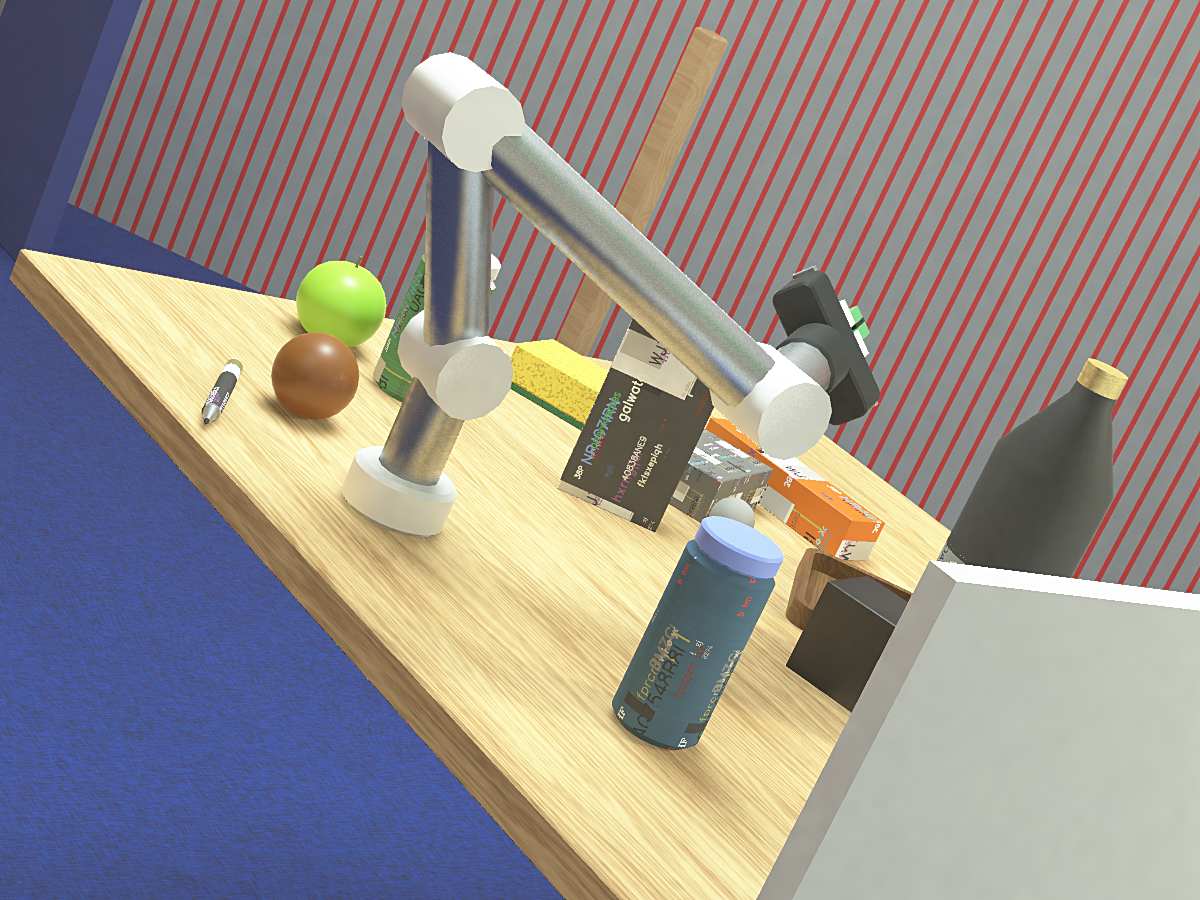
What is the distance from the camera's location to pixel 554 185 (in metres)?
1.536

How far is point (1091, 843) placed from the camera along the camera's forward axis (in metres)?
1.319

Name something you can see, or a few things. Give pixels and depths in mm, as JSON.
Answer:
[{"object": "jar", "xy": [697, 633], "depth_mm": 1453}]

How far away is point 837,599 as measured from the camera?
1.690 metres

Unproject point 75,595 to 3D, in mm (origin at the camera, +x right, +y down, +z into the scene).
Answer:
(-677, 188, 2988)

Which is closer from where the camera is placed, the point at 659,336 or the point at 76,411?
the point at 659,336

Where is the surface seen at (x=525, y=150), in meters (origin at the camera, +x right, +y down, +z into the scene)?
(-0.049, -0.198, 1.529)

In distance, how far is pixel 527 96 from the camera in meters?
4.348

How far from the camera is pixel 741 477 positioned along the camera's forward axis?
1.970 meters

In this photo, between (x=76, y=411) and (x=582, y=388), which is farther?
(x=76, y=411)

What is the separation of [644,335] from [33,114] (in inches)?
99.86

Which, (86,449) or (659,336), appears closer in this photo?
(659,336)

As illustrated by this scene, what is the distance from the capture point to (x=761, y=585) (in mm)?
1452

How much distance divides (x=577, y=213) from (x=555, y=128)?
112.20 inches

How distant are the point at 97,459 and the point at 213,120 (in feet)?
3.975

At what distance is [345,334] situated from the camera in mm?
1937

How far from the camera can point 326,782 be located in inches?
110.65

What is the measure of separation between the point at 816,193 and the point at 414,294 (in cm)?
251.4
